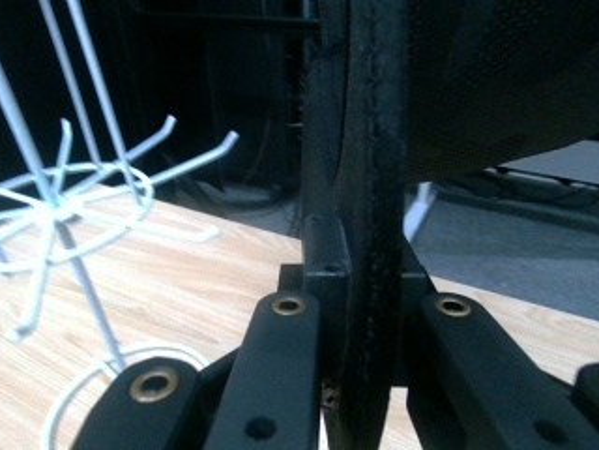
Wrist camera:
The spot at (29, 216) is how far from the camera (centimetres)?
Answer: 21.3 centimetres
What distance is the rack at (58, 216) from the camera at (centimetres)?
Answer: 21.3 centimetres
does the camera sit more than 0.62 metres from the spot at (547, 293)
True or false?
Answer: true
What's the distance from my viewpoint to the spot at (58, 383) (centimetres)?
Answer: 36.5 centimetres
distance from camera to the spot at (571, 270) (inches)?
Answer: 53.7 inches
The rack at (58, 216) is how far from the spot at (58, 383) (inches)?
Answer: 9.0 inches
